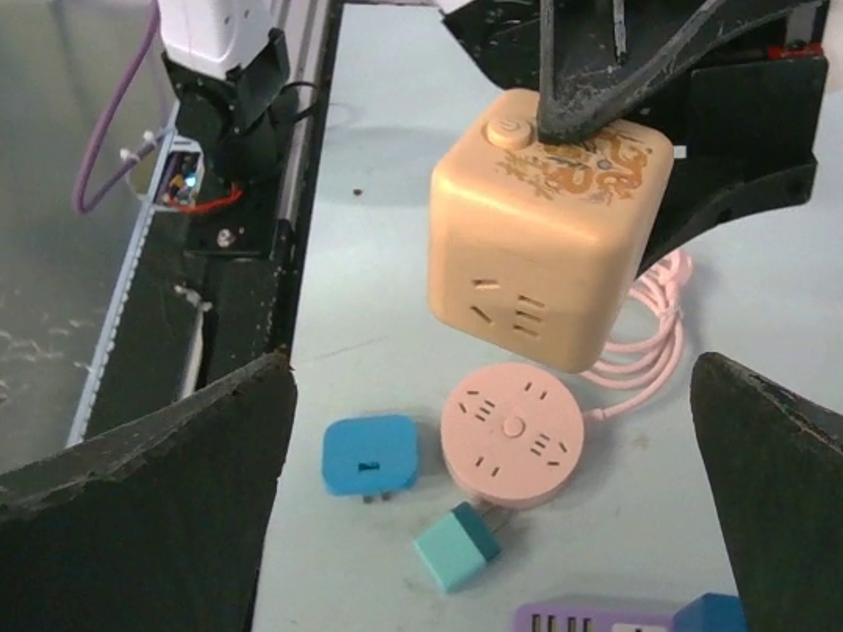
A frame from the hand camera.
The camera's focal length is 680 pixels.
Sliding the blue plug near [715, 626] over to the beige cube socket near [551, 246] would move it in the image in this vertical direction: up.
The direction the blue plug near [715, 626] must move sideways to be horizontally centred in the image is left.
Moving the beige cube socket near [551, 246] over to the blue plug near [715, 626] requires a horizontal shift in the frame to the right.
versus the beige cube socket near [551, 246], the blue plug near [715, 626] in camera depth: farther
